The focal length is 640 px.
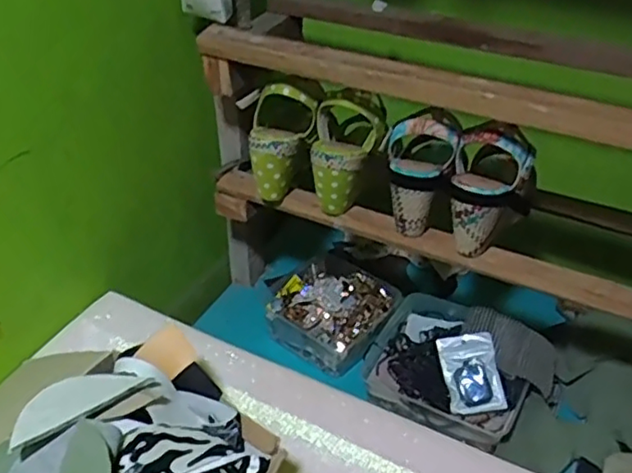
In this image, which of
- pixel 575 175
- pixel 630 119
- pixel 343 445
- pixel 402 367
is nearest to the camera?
pixel 630 119

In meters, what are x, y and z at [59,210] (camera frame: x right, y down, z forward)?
(-0.287, -0.029, 0.714)

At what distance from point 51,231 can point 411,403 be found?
18.64 inches

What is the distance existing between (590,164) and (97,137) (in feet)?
1.79

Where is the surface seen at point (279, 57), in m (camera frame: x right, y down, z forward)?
(-0.038, -0.186, 0.661)

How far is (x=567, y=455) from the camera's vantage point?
2.665ft

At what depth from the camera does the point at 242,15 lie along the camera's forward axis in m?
0.78

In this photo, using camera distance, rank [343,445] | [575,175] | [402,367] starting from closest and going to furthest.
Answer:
[343,445] → [575,175] → [402,367]

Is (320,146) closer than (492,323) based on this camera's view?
Yes

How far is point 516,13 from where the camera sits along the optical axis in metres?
0.78

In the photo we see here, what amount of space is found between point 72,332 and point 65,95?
0.923 ft

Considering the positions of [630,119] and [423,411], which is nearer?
[630,119]

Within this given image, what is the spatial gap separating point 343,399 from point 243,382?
11.3 cm

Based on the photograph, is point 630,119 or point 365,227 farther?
point 365,227

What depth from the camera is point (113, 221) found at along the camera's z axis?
78.6 centimetres

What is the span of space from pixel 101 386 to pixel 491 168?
1.796ft

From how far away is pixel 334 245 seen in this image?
1.11 m

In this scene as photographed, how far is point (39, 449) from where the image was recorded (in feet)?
1.59

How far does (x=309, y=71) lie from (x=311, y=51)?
2.7 centimetres

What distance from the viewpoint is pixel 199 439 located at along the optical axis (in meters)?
0.54

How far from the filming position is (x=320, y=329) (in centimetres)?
88.4

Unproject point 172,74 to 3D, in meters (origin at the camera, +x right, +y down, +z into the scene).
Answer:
(-0.174, -0.197, 0.772)

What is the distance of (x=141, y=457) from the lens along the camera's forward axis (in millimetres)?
495
